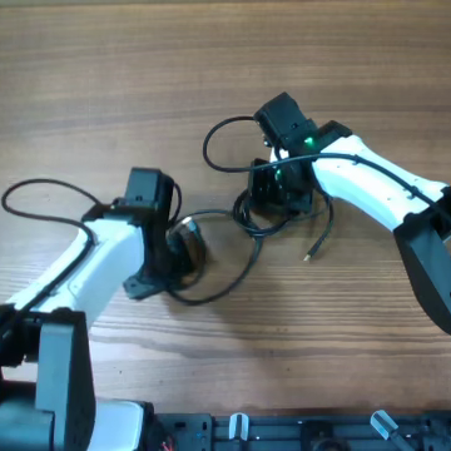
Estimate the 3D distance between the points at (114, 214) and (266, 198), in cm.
25.5
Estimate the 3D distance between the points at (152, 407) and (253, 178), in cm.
34.0
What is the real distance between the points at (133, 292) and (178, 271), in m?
0.069
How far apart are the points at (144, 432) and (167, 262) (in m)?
0.216
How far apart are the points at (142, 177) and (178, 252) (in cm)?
14.1
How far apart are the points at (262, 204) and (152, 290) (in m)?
0.198
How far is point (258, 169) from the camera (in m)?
0.841
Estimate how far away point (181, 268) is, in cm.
81.2
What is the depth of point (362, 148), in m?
0.642
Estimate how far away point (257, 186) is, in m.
0.831
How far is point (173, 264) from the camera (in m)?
0.804
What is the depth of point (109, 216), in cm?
63.2
